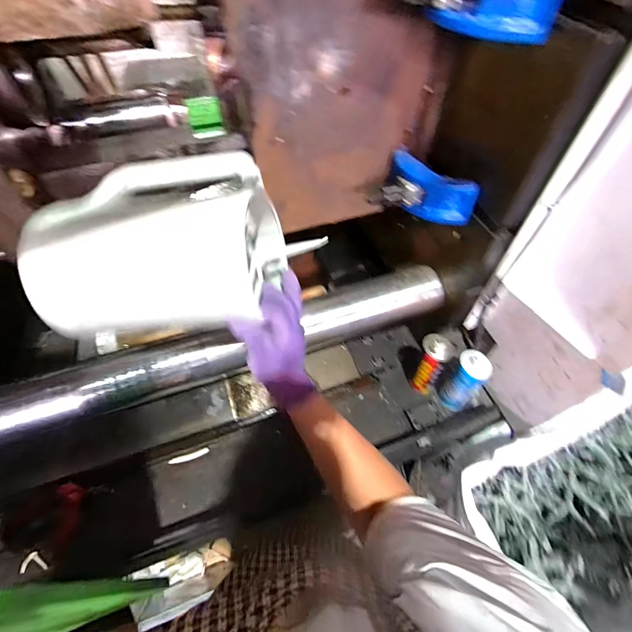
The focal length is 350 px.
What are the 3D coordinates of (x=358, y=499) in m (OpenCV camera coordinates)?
(0.053, 0.226, 0.427)

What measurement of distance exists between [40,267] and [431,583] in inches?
19.19

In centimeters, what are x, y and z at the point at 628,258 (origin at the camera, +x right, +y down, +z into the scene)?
(45.7, -8.4, 49.1)

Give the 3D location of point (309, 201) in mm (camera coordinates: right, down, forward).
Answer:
(-10, -227, 688)

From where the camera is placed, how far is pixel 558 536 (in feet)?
2.349

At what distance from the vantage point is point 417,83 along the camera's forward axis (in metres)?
0.583

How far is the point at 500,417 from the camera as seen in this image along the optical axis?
860mm

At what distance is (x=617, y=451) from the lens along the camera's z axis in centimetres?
84.0

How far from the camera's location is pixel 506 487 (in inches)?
29.36

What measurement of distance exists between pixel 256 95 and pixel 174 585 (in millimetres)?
1361

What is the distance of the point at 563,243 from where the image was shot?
1.966 ft

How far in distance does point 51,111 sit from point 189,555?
129.3 cm

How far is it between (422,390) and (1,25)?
97.2cm

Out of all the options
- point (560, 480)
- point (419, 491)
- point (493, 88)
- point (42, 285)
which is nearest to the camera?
point (42, 285)

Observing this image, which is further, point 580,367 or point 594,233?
point 580,367

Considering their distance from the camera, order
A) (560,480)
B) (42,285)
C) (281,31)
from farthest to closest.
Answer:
(560,480) > (281,31) > (42,285)

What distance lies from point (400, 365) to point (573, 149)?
0.604 metres

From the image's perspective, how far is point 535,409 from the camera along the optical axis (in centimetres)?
74.9

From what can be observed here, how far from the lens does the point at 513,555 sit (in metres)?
0.742

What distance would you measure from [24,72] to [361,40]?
61.6 centimetres

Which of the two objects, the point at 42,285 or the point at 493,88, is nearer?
the point at 42,285

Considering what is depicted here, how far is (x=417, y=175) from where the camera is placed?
634mm

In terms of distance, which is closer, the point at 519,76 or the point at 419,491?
the point at 519,76
